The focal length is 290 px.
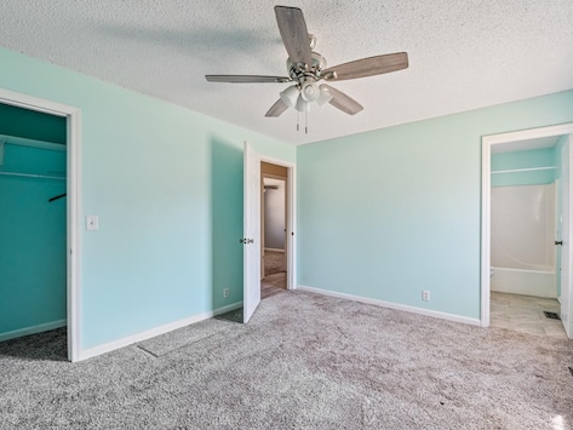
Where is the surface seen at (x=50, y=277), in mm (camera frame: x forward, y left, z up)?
(3270, 2452, -668)

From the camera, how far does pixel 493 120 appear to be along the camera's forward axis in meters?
2.87

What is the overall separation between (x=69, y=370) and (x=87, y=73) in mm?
2334

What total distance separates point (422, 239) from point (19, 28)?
383 cm

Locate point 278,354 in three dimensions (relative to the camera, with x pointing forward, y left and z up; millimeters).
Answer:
(2455, 54, -1184)

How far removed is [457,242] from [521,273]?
1995 millimetres

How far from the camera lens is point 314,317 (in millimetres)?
3302

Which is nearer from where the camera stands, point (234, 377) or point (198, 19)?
point (198, 19)

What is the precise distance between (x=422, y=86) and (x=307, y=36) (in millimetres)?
1548

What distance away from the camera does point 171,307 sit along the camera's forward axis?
312 centimetres

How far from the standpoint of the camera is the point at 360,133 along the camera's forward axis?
391 cm

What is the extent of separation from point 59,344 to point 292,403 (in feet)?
7.63

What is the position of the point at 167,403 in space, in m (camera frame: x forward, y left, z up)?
(1.86, 0.72, -1.18)

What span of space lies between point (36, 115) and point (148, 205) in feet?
5.49

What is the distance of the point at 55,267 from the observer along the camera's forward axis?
3.31 meters

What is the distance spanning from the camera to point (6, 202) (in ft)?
9.97

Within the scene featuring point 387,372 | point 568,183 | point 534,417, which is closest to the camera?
point 534,417

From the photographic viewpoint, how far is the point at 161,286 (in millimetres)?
3041

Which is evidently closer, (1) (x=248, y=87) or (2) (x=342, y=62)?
(2) (x=342, y=62)

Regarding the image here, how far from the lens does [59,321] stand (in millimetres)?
3313

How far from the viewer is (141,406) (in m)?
1.85

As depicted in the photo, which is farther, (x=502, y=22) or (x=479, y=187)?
(x=479, y=187)

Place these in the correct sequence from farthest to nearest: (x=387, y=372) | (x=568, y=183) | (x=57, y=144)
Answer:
(x=57, y=144)
(x=568, y=183)
(x=387, y=372)
